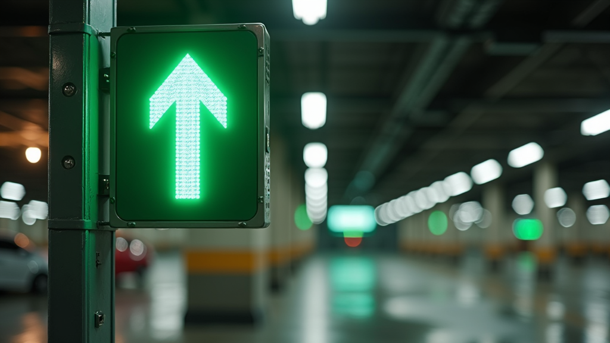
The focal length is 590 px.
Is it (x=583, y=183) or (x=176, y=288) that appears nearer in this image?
(x=176, y=288)

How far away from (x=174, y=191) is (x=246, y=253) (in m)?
8.50

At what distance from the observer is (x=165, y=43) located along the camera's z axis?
8.14 ft

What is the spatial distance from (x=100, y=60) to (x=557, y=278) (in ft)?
82.3

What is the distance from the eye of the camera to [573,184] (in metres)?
36.1

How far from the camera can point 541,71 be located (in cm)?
1248

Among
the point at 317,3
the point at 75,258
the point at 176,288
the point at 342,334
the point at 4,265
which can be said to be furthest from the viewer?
the point at 176,288

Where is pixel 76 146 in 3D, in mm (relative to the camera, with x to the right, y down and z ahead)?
(-942, -102, 2420)

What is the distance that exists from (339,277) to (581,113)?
1145cm

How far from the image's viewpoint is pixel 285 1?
8.26 m

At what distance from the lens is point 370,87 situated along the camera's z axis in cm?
1423

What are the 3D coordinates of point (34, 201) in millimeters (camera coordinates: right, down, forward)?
(-16694, 1859, 36281)

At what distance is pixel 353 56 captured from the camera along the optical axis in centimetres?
1162

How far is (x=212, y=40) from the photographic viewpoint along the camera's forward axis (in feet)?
8.06

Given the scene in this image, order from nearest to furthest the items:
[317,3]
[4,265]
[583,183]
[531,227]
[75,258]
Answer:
[75,258]
[317,3]
[4,265]
[583,183]
[531,227]

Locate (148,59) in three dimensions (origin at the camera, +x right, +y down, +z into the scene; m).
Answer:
(-0.66, -0.47, 2.48)

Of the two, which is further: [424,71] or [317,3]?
[424,71]

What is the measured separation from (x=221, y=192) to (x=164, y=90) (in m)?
0.49

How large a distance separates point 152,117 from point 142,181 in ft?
0.89

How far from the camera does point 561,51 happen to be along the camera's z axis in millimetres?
11133

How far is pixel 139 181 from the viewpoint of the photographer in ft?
8.03

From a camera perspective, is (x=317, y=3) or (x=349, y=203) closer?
(x=317, y=3)

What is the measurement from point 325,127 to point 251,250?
8512 mm
